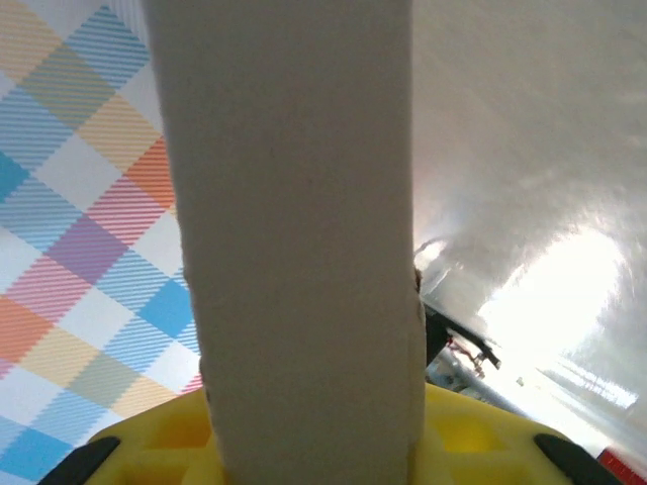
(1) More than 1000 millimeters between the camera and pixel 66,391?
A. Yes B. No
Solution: B.
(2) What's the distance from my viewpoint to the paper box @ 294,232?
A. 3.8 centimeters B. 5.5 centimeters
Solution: B.
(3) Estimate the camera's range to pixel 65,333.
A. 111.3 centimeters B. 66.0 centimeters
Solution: B.
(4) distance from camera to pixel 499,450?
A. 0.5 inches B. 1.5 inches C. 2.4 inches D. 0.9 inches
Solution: C.
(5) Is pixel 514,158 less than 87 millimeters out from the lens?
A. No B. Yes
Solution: A.
